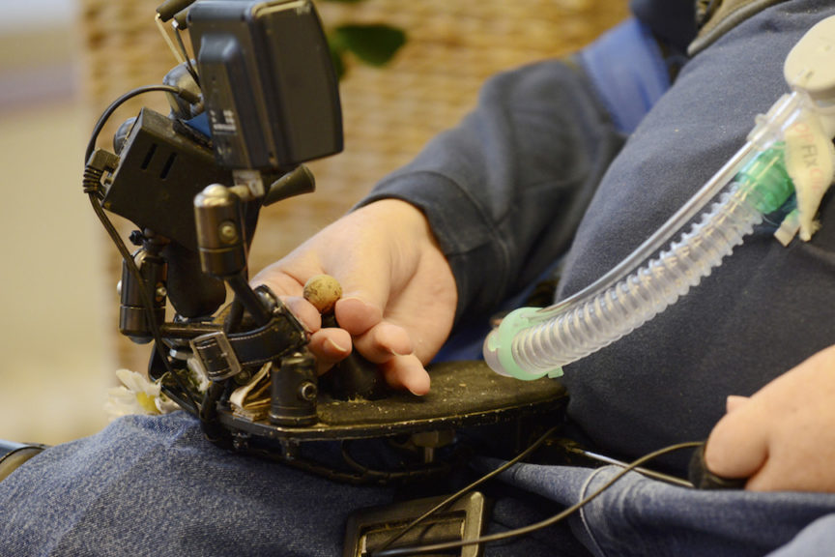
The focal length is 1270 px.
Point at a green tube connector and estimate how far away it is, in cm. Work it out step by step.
Position in the image: (503, 346)
Edges: (507, 314), (518, 378)
Size in pixels = √((518 − 507)² + (378 − 314)²) = 65 px
Physical size ≈ 3.8 cm
Depth = focal length × physical size ÷ size in pixels = 1270 × 3.8 ÷ 65 = 74.2 cm
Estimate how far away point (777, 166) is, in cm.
66.9
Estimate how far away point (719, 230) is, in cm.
66.6
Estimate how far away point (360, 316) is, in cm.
71.0
